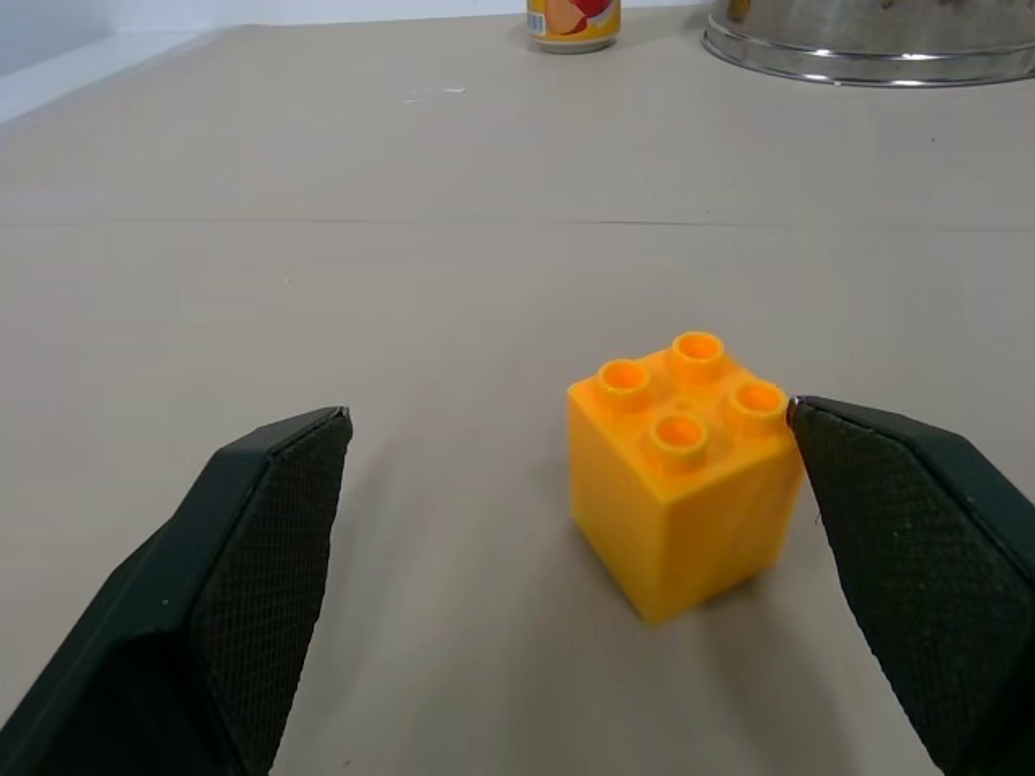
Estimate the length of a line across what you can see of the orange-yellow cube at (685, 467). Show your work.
Actual size: about 4.8 cm
Opposite edges: (632, 361), (742, 581)
Apparent size = sqrt((742 - 632)^2 + (581 - 361)^2) = 246 px
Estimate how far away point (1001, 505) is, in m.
0.063
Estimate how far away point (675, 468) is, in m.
0.100
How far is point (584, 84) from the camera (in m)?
0.392
